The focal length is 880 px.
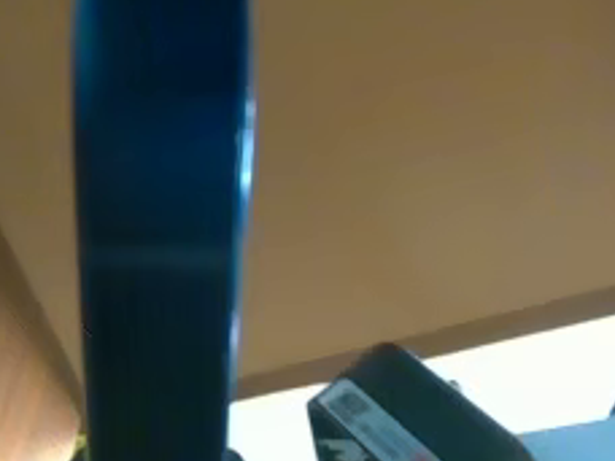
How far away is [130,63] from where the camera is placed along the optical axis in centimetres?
4.8

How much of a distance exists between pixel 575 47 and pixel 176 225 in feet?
3.08

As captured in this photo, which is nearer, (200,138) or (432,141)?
(200,138)

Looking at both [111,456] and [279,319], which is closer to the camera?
[111,456]

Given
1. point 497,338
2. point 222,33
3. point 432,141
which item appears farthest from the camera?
point 497,338

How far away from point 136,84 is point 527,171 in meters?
0.96

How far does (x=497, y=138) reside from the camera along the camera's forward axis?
0.96 m

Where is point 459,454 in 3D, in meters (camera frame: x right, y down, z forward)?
(0.028, 0.042, 0.171)

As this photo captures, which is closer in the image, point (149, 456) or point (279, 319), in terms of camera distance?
point (149, 456)

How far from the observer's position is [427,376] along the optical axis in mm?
186

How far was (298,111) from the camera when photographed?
3.095 feet

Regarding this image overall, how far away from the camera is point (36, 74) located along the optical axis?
3.069ft

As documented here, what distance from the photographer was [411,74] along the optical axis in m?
0.93

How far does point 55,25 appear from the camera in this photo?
0.92 m

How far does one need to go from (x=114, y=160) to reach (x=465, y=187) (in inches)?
37.30

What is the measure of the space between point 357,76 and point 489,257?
25.4cm

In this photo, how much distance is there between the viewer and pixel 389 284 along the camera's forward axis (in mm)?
1021

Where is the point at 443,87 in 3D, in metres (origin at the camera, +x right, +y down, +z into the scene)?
(0.138, -0.150, 0.937)

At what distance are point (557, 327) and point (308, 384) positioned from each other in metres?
0.28

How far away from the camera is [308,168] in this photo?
96.7 centimetres

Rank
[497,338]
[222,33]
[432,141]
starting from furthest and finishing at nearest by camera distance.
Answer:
[497,338] → [432,141] → [222,33]

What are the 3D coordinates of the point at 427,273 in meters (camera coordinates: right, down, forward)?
(0.130, 0.047, 1.017)

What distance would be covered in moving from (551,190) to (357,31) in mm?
273
